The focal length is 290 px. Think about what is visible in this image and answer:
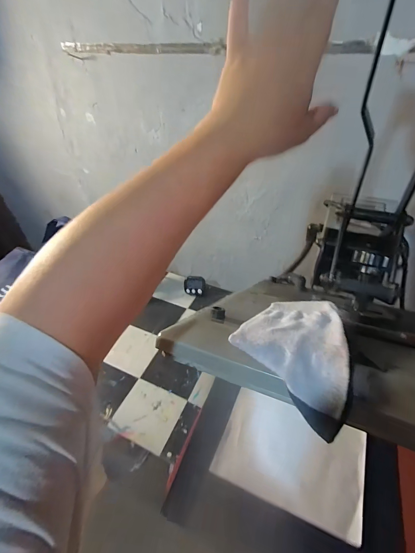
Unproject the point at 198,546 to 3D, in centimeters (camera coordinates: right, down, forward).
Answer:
(-1.2, 35.9, 38.5)

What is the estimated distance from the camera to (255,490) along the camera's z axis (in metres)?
0.42

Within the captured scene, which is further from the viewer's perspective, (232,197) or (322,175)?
(232,197)

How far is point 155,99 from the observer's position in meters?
0.76

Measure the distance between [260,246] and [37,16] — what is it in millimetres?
848

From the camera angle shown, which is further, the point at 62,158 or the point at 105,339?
the point at 62,158

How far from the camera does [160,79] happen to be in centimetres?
72.5

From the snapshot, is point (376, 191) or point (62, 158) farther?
point (62, 158)

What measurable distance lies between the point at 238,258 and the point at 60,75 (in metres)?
0.76

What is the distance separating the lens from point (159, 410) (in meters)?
0.67

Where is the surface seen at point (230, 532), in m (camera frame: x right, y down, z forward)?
(0.031, 0.352, 0.397)

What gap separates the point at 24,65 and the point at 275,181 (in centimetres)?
79.2

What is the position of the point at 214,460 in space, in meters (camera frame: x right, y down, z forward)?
(0.011, 0.286, 0.450)

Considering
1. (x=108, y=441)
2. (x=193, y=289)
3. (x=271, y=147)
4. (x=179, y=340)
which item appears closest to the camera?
(x=271, y=147)

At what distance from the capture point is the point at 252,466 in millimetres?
446

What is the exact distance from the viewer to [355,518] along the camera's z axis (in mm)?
390

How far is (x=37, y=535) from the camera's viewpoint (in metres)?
0.14

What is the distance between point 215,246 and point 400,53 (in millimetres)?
645

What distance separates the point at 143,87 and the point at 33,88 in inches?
15.29

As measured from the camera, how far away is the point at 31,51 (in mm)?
806

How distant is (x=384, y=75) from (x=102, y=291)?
2.150 ft

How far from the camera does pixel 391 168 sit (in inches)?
23.26

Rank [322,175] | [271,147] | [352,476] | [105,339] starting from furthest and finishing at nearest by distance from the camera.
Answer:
[322,175] → [352,476] → [271,147] → [105,339]
